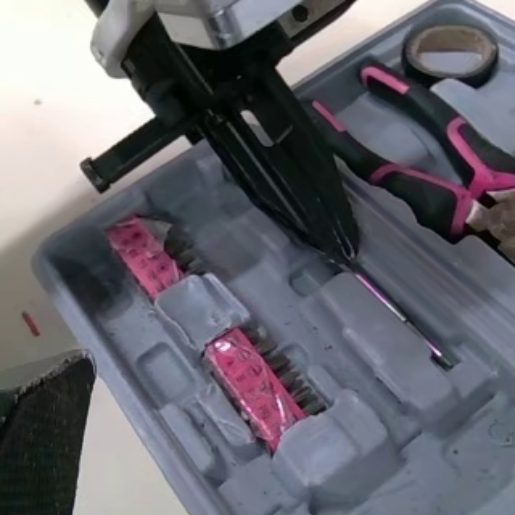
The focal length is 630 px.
check: width of the tape roll @ [457, 52] < 10 cm?
[A] Yes
[B] No
A

Estimate how far from the lens the pliers is.
[A] 25 cm
[B] 106 cm
[C] 52 cm
[D] 12 cm
A

